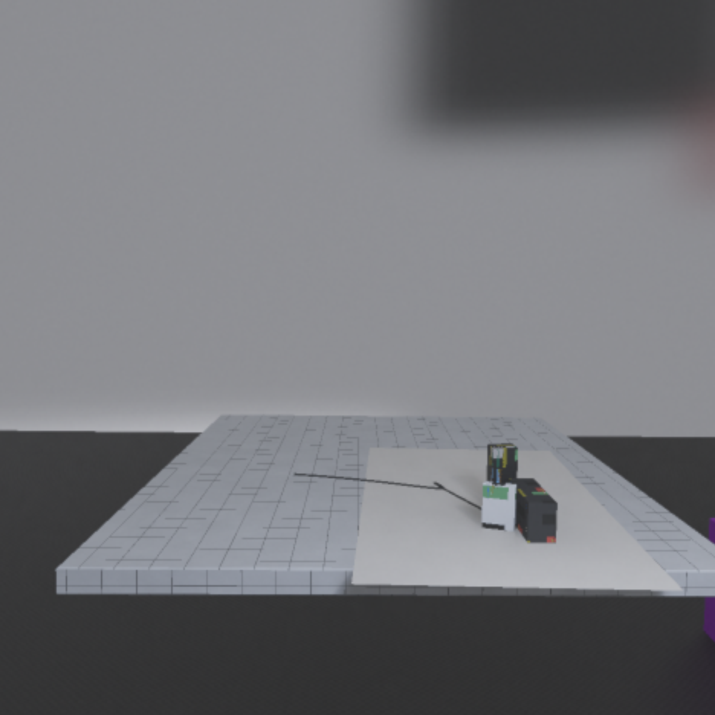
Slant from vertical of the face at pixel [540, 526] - 0 degrees
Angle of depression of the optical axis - 6 degrees
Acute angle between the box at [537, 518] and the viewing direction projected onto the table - 1 degree
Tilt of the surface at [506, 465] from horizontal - 90 degrees
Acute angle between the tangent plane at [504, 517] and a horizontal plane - 90 degrees
